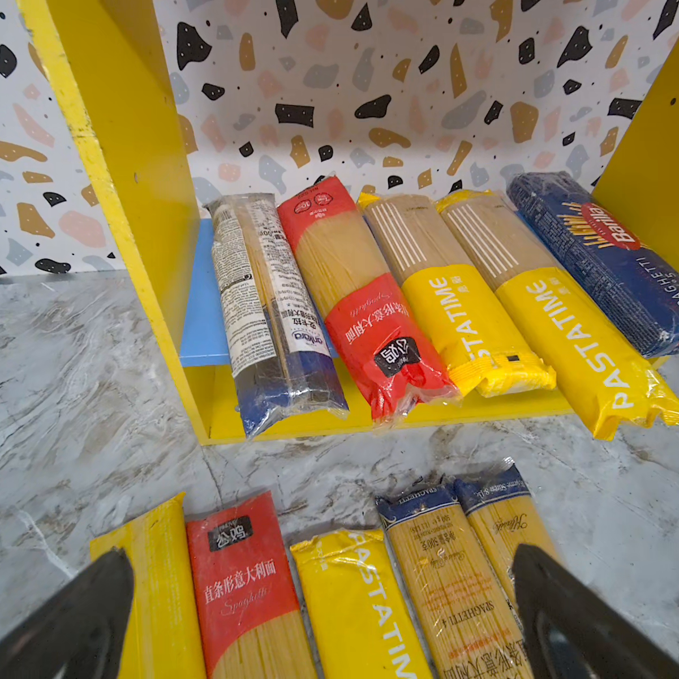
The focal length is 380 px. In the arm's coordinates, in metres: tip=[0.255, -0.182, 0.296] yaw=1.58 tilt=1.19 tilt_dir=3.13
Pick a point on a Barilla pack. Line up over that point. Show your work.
Barilla pack: pixel (669, 321)
Going straight down, the gripper lands at: (301, 676)
Offset right in the picture ≈ 0.297 m
Offset up in the picture ≈ 0.203 m
Picture right, in the arm's axes = (cos(yaw), sin(yaw)) = (cos(1.58), sin(1.58)) = (-0.009, 1.000)
Picture up, in the arm's axes = (-sin(yaw), cos(yaw)) = (-1.000, -0.009)
Move = offset right × picture right + offset up × picture up = 0.297 × (-0.009, 1.000) + 0.203 × (-1.000, -0.009) = (-0.206, 0.295) m
Target = tip + move = (0.255, -0.182) + (-0.206, 0.295) = (0.049, 0.113) m
Length of the move = √((-0.206)² + 0.295²) = 0.360 m
Lined up before moving (within 0.02 m)? 0.360 ≥ 0.02, so no
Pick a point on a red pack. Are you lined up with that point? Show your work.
Red pack: pixel (243, 583)
Going straight down, the gripper lands at: (301, 676)
Offset right in the picture ≈ -0.050 m
Offset up in the picture ≈ 0.056 m
Picture right, in the arm's axes = (cos(yaw), sin(yaw)) = (cos(1.58), sin(1.58)) = (-0.009, 1.000)
Picture up, in the arm's axes = (-sin(yaw), cos(yaw)) = (-1.000, -0.009)
Move = offset right × picture right + offset up × picture up = -0.050 × (-0.009, 1.000) + 0.056 × (-1.000, -0.009) = (-0.056, -0.051) m
Target = tip + move = (0.255, -0.182) + (-0.056, -0.051) = (0.199, -0.233) m
Length of the move = √((-0.056)² + (-0.051)²) = 0.076 m
Lined up (within 0.02 m)? 0.076 ≥ 0.02, so no
